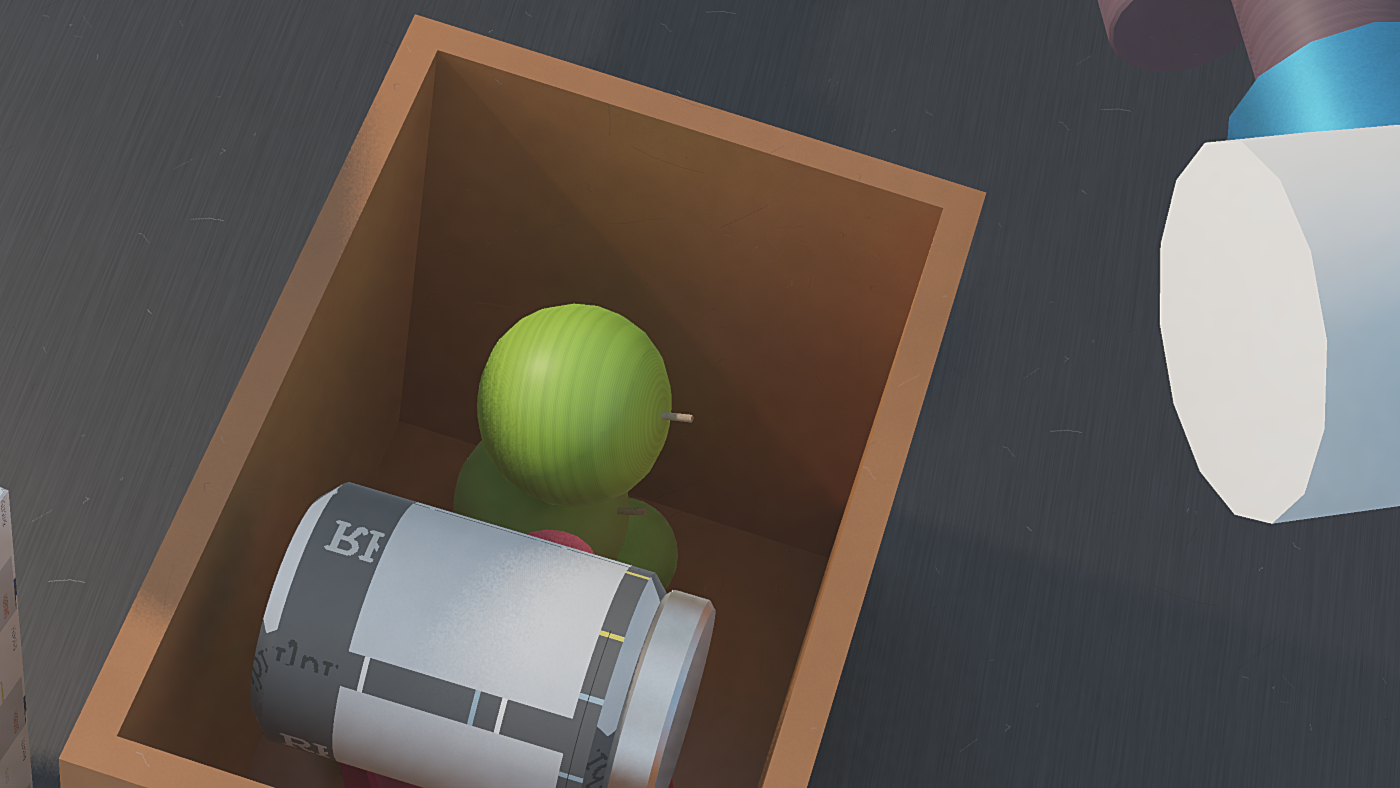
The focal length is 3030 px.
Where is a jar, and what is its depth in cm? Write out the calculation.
Pixel: (473, 652)
Edges: (269, 600), (687, 724)
Apparent size = √((687 - 269)² + (724 - 600)²) = 436 px
Real size ≈ 12.8 cm
Distance = focal length · real size / apparent size = 3030 · 12.8 / 436 = 89.0 cm
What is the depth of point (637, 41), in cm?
131.9
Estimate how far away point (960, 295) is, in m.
1.262
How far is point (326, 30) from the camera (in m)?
1.298
